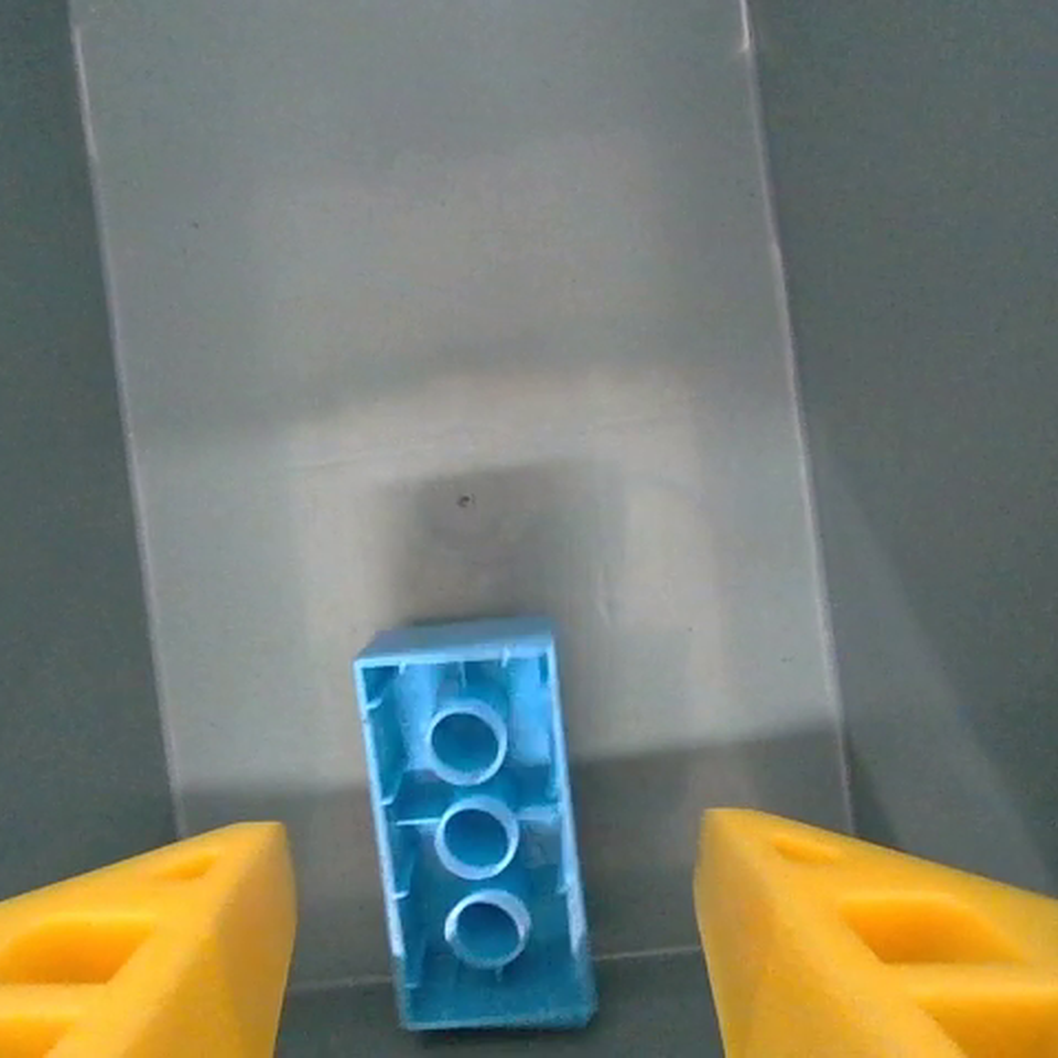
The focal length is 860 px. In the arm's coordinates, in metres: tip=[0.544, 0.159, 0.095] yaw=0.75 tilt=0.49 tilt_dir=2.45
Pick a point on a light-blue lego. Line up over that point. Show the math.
Light-blue lego: at (477, 827)
Where the gripper would land: (511, 764)
Gap right in the picture ≈ -0.006 m
Gap up in the picture ≈ -0.011 m
Picture right, in the arm's axes = (cos(yaw), sin(yaw)) = (cos(0.75), sin(0.75)) = (0.732, 0.682)
Picture up, in the arm's axes = (-sin(yaw), cos(yaw)) = (-0.682, 0.732)
Move = gap right * picture right + gap up * picture up = -0.006 * (0.732, 0.682) + (-0.011) * (-0.682, 0.732) = (0.003, -0.012) m
New position = tip + move = (0.544, 0.159) + (0.003, -0.012) = (0.547, 0.147) m
Distance to move = sqrt(0.003^2 + (-0.012)^2) = 0.012 m
Lined up already (within 0.02 m)? 0.012 < 0.02, so yes
